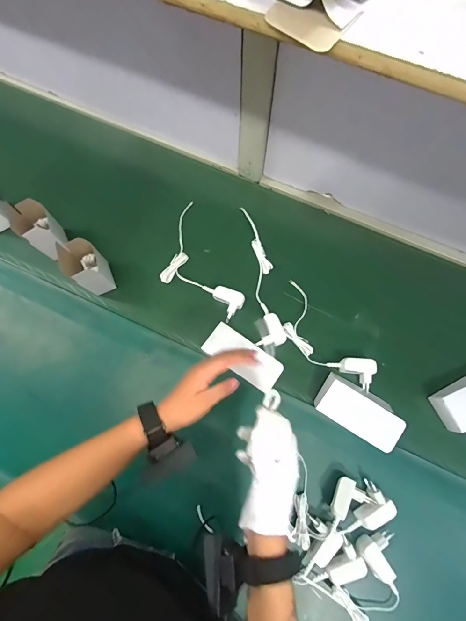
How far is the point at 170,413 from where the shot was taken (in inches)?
16.33

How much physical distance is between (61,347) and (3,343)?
116 mm

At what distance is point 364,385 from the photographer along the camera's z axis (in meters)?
0.604

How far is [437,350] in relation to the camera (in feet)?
2.123

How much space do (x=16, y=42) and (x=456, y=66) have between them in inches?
76.46

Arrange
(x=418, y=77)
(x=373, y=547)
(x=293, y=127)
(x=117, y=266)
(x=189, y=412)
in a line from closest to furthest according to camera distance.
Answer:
(x=418, y=77) → (x=189, y=412) → (x=373, y=547) → (x=293, y=127) → (x=117, y=266)

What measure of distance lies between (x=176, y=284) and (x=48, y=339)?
10.86 inches

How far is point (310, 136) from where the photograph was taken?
2.010ft

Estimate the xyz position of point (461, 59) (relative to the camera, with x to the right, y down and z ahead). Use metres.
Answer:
(0.176, -0.193, 0.253)

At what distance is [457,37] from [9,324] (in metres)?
0.786

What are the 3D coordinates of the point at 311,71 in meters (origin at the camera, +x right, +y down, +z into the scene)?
(0.122, -0.373, 0.512)

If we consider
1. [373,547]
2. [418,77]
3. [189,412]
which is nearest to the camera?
[418,77]

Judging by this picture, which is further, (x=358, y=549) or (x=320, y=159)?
(x=320, y=159)

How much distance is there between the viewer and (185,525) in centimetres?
54.5

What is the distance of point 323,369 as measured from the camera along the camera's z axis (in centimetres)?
61.5

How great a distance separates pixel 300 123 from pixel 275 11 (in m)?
0.351

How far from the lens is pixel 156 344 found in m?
0.639

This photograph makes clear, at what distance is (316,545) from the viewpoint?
1.729 feet

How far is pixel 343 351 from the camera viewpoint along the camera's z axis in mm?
631

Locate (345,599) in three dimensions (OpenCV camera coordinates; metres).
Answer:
(0.175, 0.449, 0.510)

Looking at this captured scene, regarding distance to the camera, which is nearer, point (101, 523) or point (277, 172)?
point (101, 523)

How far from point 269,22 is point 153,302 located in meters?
0.495
